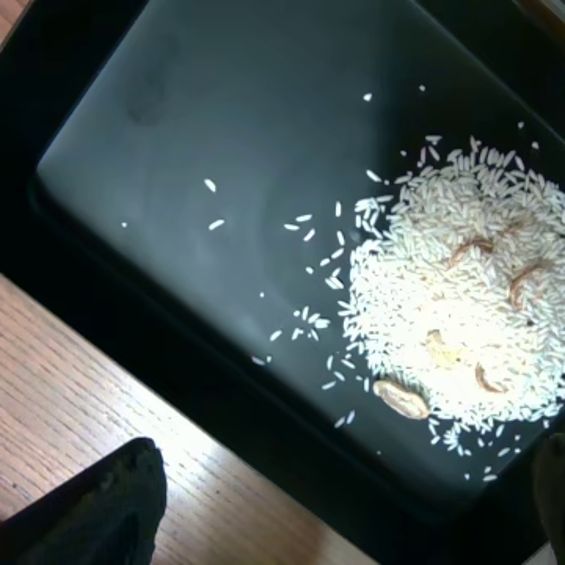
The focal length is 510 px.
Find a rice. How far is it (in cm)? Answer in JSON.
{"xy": [476, 280], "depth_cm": 21.3}
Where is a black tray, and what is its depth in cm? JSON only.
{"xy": [225, 102], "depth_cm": 20.7}
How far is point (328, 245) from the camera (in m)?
0.218
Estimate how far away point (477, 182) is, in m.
0.209
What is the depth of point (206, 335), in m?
0.229
